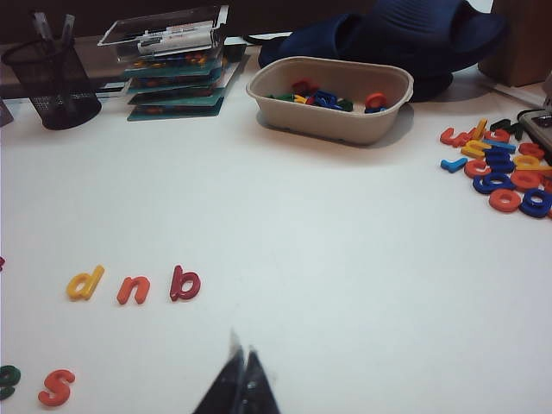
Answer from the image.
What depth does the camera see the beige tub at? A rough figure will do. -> About 0.42 m
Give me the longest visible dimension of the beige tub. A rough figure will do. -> About 0.18 m
